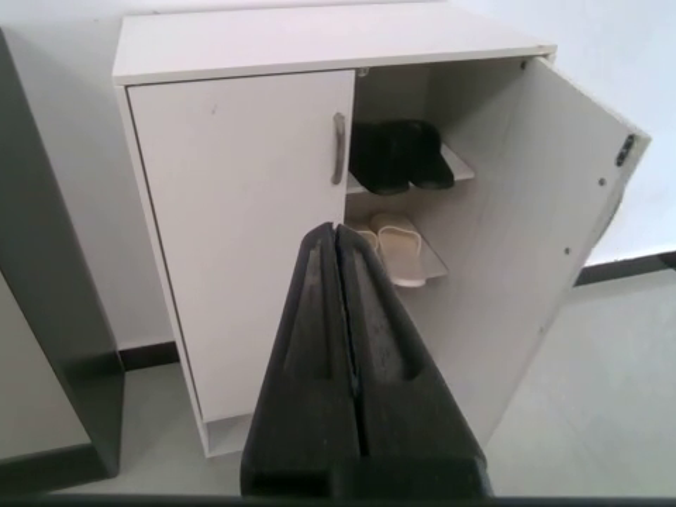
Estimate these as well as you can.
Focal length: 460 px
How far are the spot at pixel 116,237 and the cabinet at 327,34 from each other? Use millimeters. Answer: Looks like 514 mm.
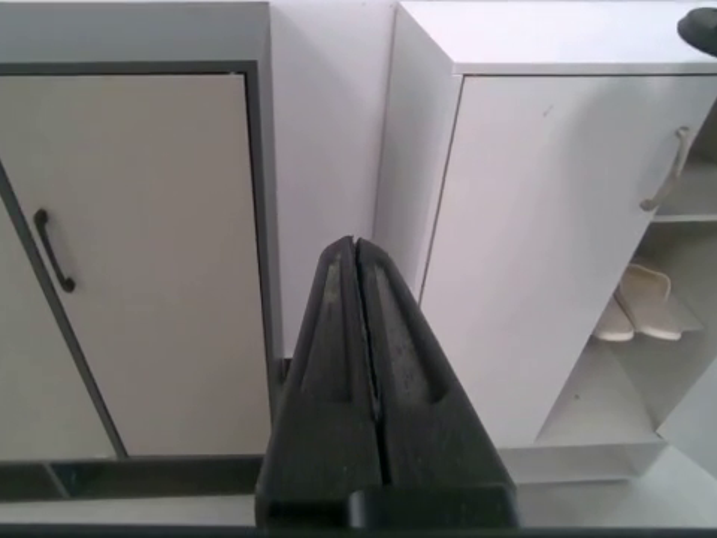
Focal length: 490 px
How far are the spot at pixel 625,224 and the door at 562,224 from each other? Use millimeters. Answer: Looks like 69 mm.
